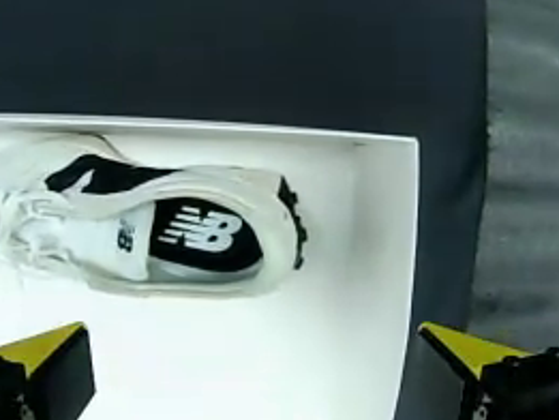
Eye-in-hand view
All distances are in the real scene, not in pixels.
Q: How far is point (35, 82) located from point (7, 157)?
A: 8.0 cm
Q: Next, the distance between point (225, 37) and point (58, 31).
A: 15.3 cm
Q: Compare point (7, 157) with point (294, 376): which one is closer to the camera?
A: point (7, 157)
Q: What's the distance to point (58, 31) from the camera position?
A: 34.4 cm
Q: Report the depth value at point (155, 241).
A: 32.7 cm
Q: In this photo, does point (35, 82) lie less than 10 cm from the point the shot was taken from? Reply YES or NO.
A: NO
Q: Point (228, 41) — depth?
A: 34.9 cm
